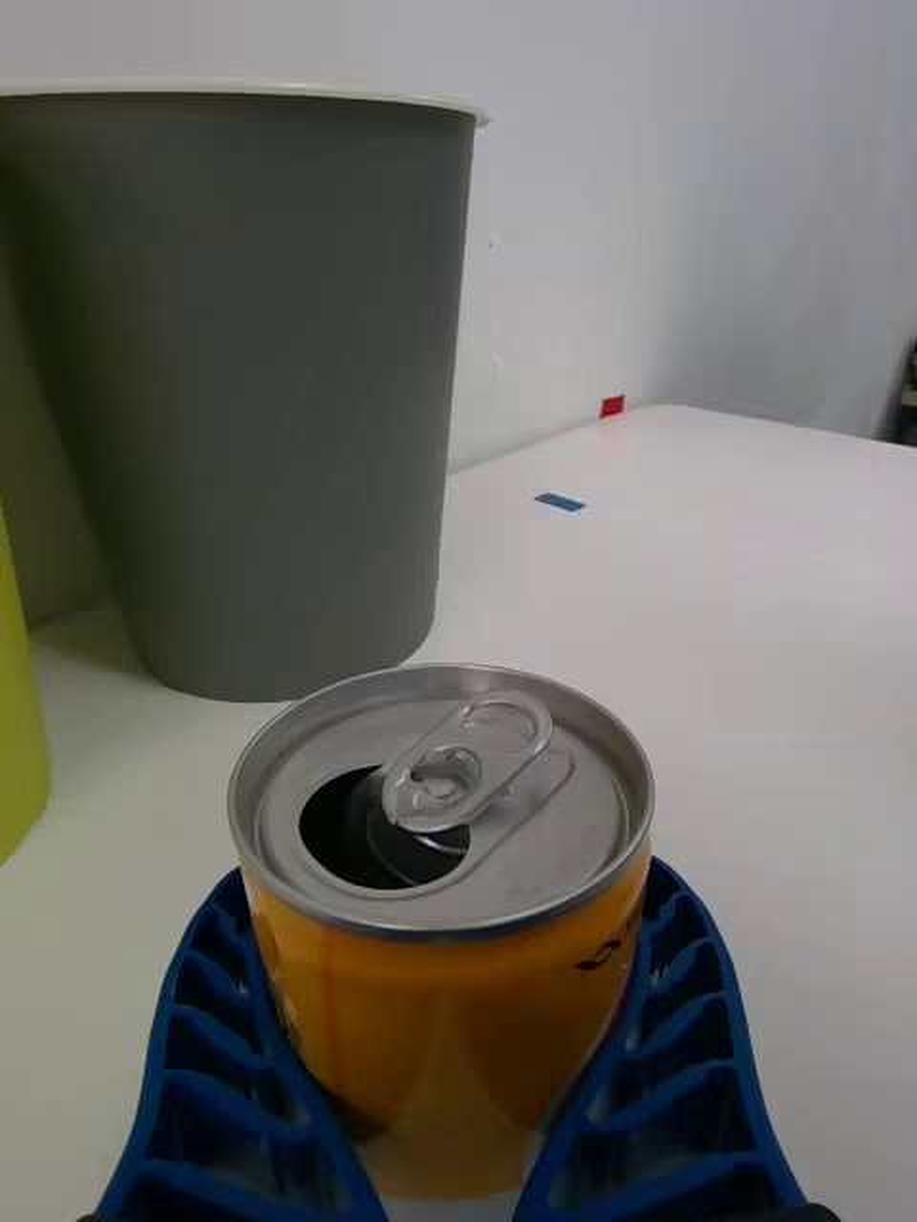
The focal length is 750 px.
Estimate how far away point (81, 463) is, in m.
0.30
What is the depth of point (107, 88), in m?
0.21
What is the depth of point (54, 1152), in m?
0.18
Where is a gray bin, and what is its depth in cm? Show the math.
Position in the image: (247, 363)
Edge pixels: (220, 697), (238, 94)
Size in pixels = √((238 - 220)² + (697 - 94)²) = 603 px
True size ≈ 22.8 cm
Depth = focal length × true size / size in pixels = 750 × 22.8 / 603 = 28.4 cm
